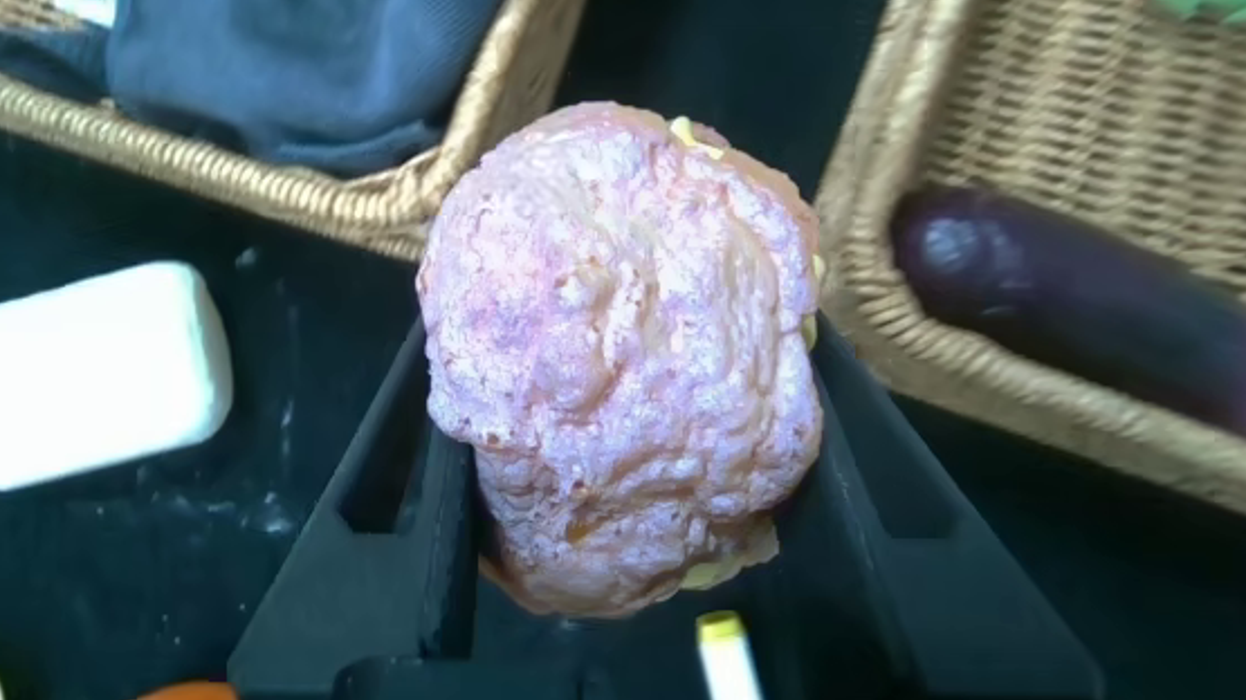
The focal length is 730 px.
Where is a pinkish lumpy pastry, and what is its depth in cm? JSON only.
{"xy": [620, 283], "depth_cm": 7.9}
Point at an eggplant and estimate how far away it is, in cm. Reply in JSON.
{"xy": [1024, 277], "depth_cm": 17.6}
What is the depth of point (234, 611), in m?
0.241
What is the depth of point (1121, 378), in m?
0.175
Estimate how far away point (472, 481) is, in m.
0.087
